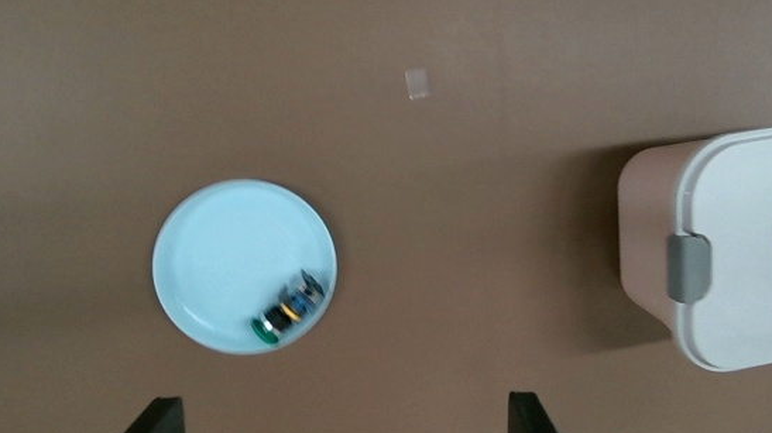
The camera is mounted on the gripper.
Width-wise, the blue plate comes in at 18.8 cm.
Straight-line distance, the small pale scrap at pixel (415, 82) to the blue plate at pixel (232, 261): 27.4 cm.
